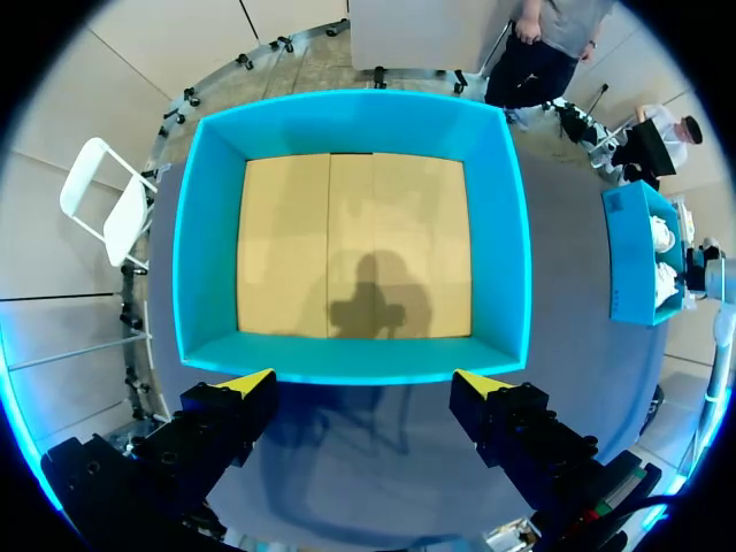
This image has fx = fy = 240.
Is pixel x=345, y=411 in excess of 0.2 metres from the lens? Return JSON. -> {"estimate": true}
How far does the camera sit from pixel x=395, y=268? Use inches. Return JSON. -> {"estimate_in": 13.3}
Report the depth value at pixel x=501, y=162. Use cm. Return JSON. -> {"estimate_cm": 22.5}
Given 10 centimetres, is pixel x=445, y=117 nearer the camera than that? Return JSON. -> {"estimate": false}
